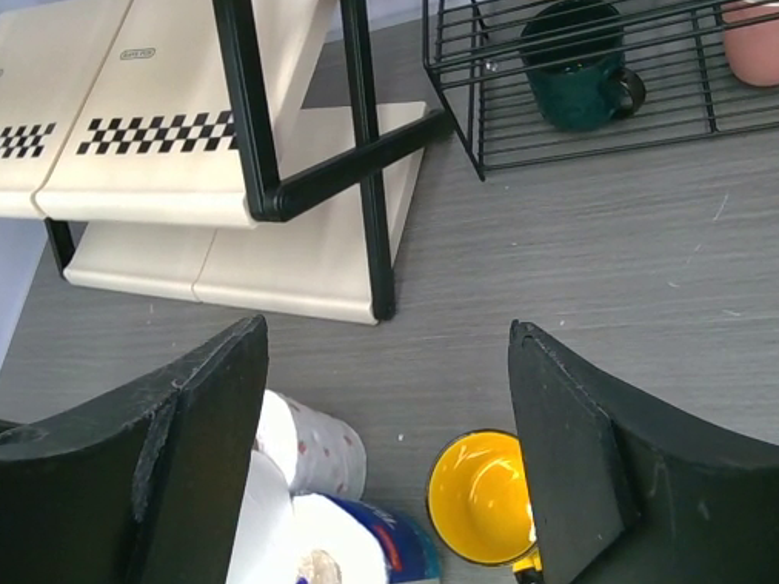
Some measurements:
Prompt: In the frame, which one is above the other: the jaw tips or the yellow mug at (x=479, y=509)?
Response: the jaw tips

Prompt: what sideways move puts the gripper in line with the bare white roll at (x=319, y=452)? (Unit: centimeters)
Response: 5.6 to the left

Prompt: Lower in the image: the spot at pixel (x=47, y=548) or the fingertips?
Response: the spot at pixel (x=47, y=548)

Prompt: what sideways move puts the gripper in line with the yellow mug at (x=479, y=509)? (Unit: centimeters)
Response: 6.8 to the right

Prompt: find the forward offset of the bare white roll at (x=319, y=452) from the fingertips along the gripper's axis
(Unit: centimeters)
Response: 10.6

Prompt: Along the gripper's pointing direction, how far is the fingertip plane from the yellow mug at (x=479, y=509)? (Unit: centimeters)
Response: 7.4

